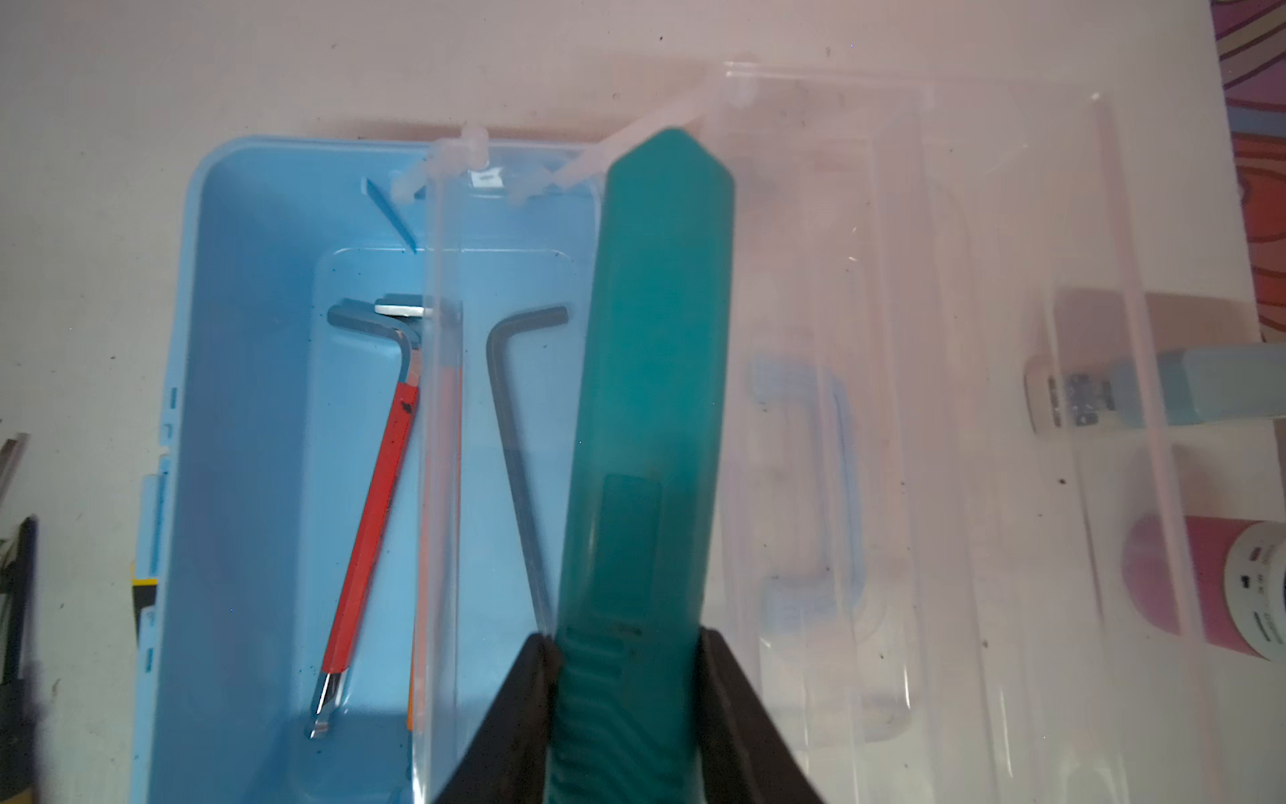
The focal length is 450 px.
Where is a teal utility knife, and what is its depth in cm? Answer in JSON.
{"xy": [654, 383], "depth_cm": 8.3}
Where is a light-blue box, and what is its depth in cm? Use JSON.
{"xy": [242, 417], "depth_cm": 18.3}
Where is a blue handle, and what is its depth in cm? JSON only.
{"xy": [815, 487], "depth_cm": 24.5}
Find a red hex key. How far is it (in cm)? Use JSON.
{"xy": [376, 500], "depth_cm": 21.7}
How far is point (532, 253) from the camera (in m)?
0.246
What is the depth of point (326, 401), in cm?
22.7
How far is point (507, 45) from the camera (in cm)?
26.5
